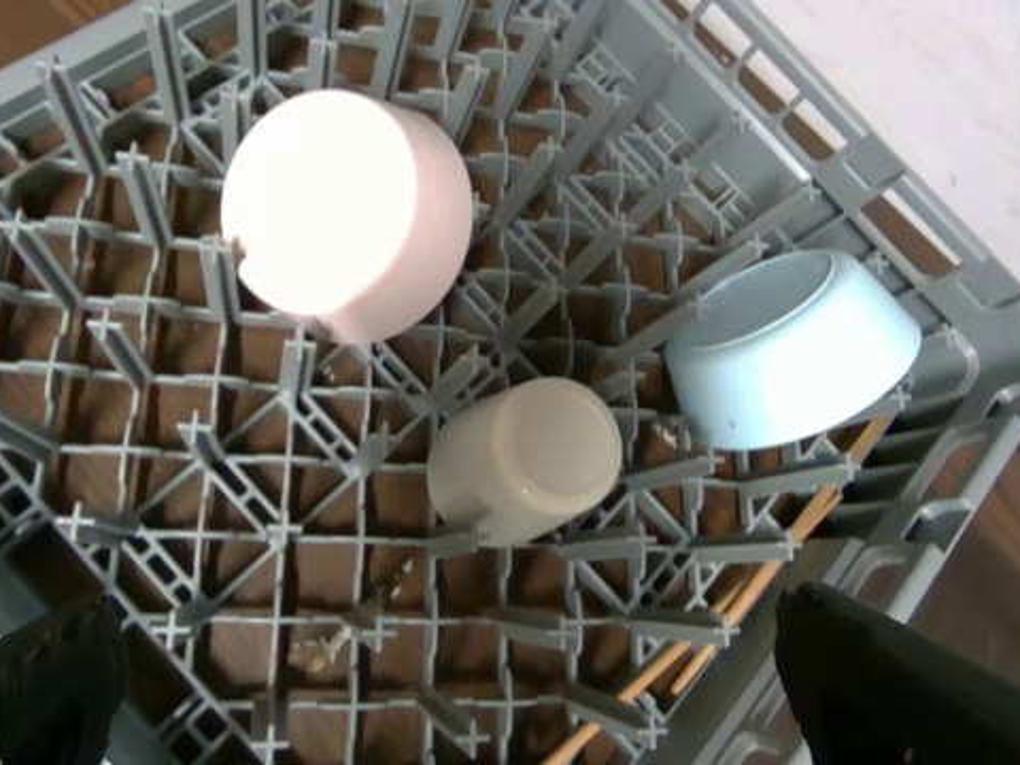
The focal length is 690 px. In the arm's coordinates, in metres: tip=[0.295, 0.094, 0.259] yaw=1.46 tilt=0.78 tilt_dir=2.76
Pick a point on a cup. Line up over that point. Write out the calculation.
Cup: pixel (347, 192)
Where the gripper would land: (302, 596)
Offset right in the image ≈ 0.001 m
Offset up in the image ≈ 0.164 m
Image right, in the arm's axes = (cos(yaw), sin(yaw)) = (cos(1.46), sin(1.46)) = (0.111, 0.994)
Image up, in the arm's axes = (-sin(yaw), cos(yaw)) = (-0.994, 0.111)
Move = offset right * image right + offset up * image up = 0.001 * (0.111, 0.994) + 0.164 * (-0.994, 0.111) = (-0.163, 0.019) m
Target = tip + move = (0.295, 0.094) + (-0.163, 0.019) = (0.132, 0.113) m
Distance to move = sqrt((-0.163)^2 + 0.019^2) = 0.164 m
Lined up to begin with (within 0.02 m)? 0.164 >= 0.02, so no
